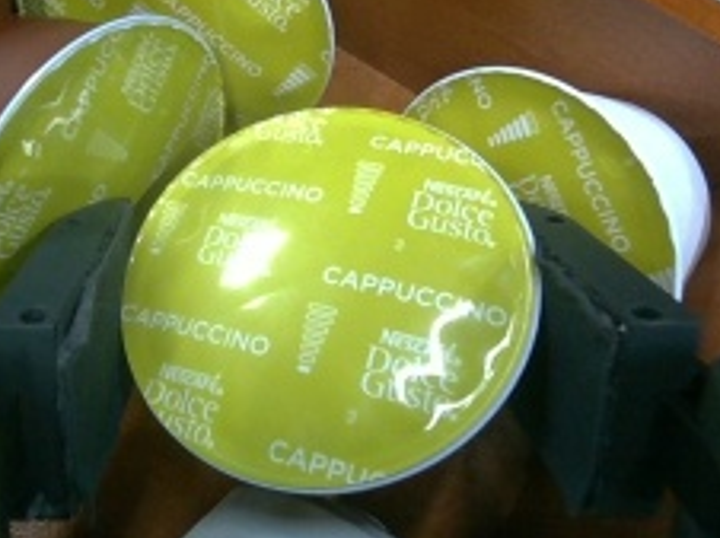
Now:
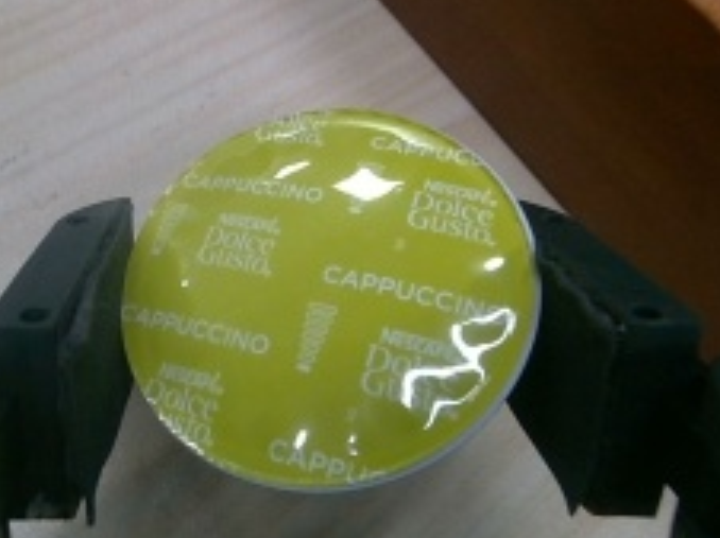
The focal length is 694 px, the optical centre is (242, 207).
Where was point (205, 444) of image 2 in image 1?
moved
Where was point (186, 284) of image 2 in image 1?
moved
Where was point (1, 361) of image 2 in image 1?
on the gripper
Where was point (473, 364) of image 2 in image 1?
moved
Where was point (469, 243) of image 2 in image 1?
moved
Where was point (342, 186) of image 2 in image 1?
moved
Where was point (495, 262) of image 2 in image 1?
moved
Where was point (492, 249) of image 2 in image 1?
moved
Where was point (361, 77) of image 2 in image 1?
out of view
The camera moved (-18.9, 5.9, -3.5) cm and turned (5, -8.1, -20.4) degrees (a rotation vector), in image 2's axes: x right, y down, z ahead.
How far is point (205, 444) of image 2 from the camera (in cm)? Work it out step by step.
Match in image 1: it moved, so can't triangulate
Depth by eye ≈ 7.6 cm
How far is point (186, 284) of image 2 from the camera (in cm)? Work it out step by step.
Match in image 1: it moved, so can't triangulate
Depth by eye ≈ 8.3 cm
